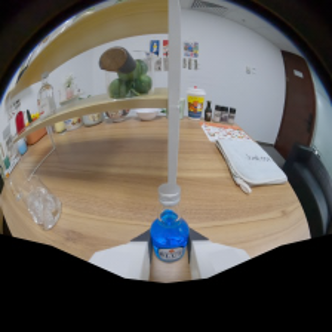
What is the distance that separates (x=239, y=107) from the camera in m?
1.722

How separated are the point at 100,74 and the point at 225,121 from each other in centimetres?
201.0

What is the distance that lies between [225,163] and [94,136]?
0.455m

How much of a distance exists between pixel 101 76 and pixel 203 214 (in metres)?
2.227

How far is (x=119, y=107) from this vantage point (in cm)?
12.1

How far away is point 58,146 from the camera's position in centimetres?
39.5

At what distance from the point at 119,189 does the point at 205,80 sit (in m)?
1.951

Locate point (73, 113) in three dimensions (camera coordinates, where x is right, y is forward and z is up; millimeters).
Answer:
(-116, 120, 67)

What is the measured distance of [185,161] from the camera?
306mm

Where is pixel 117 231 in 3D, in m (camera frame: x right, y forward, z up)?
(-0.071, 0.164, -0.096)

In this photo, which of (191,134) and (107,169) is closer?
(107,169)

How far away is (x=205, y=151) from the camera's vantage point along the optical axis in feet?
1.115

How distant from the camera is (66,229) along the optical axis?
0.149 metres

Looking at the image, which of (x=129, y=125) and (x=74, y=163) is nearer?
(x=74, y=163)

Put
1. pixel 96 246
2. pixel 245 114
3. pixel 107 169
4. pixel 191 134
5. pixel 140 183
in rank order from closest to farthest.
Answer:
pixel 96 246
pixel 140 183
pixel 107 169
pixel 191 134
pixel 245 114

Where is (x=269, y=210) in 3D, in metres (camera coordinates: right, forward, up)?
(0.199, 0.178, -0.086)

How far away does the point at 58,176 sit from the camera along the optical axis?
0.250 metres

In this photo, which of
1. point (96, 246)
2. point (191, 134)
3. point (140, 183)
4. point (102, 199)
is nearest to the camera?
point (96, 246)

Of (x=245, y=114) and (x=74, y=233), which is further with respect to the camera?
(x=245, y=114)

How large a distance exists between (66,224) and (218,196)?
282 millimetres

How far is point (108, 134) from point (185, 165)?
0.321m

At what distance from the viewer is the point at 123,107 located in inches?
4.75

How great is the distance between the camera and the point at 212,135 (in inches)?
16.83
